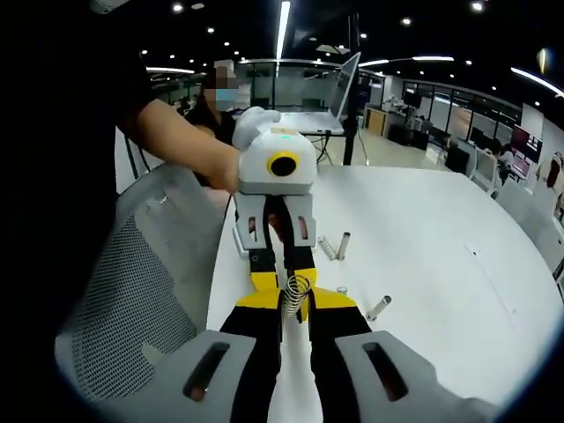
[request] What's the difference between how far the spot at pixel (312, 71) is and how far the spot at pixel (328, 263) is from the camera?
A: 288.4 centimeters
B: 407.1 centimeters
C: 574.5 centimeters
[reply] B
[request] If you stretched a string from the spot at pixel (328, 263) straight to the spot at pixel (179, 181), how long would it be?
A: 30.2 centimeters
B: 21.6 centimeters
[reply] A
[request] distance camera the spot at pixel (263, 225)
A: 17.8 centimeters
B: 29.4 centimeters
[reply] A
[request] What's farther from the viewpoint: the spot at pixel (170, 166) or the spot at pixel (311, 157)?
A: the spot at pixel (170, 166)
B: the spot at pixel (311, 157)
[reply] A
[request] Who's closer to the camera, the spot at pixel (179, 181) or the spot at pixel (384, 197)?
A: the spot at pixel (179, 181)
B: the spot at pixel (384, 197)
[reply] A
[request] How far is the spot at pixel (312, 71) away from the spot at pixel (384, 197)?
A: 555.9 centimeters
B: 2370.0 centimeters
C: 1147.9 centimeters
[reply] A
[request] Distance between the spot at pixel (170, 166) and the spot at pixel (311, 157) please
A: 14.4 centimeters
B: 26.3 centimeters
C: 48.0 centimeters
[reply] B
